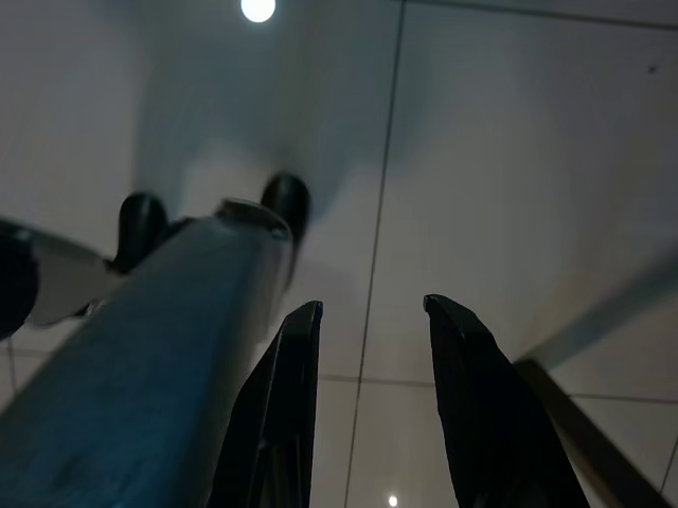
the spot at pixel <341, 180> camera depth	60.4 cm.
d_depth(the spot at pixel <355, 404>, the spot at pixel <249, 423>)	63.4 cm.
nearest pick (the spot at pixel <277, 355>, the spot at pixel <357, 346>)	The spot at pixel <277, 355>.
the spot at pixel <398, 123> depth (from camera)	58.5 cm.
